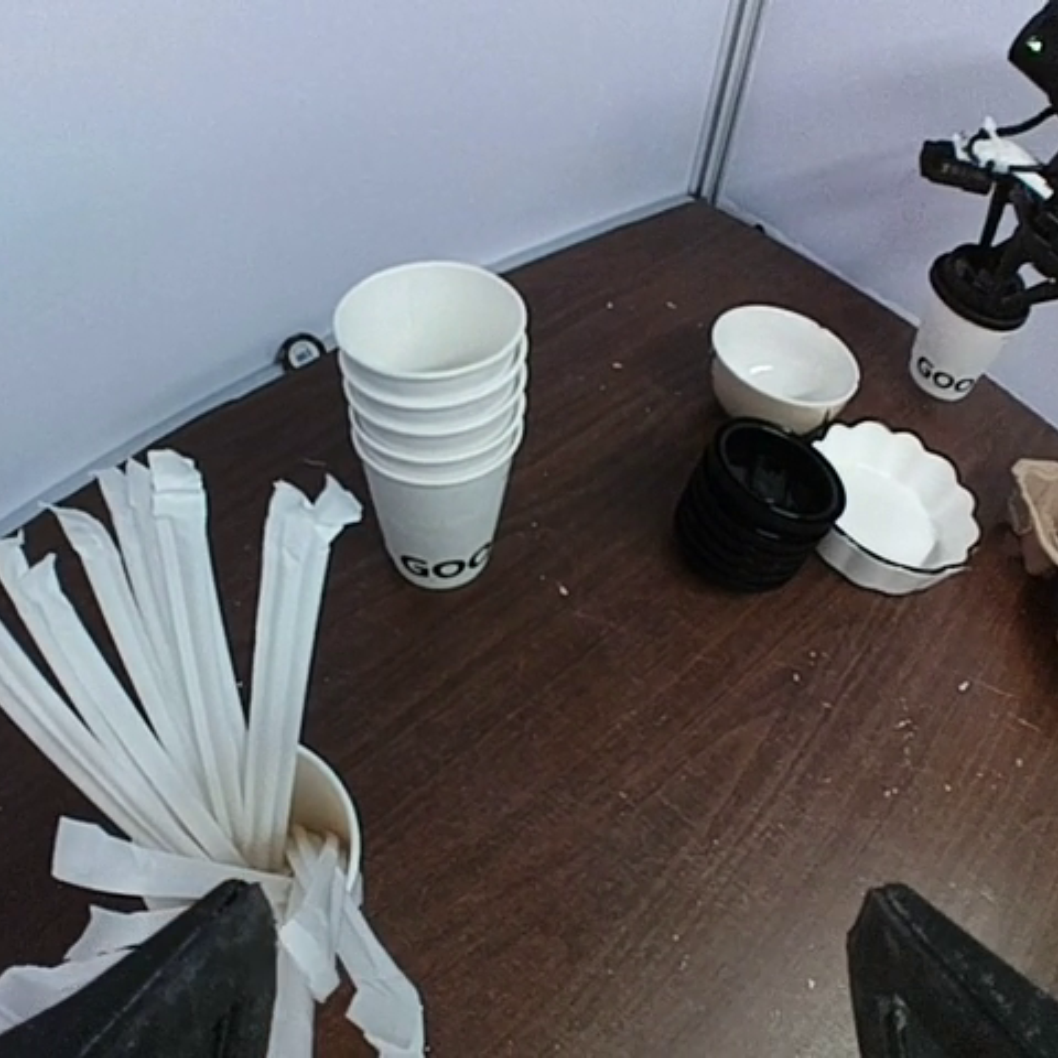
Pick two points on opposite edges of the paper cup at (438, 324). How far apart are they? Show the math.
Physical span ~ 8.7 cm
Opposite edges: (337, 345), (525, 307)
Apparent span = sqrt((525 - 337)**2 + (345 - 307)**2) = 192 px
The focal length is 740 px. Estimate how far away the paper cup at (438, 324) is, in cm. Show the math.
Distance from the camera = focal length * physical span / apparent span = 740 * 8.7 / 192 = 33.5 cm
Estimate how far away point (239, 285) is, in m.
0.502
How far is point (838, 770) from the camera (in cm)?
39.4
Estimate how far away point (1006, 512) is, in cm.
54.0
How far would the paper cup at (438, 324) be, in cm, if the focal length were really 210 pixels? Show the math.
Distance from the camera = focal length * physical span / apparent span = 210 * 8.7 / 192 = 9.5 cm
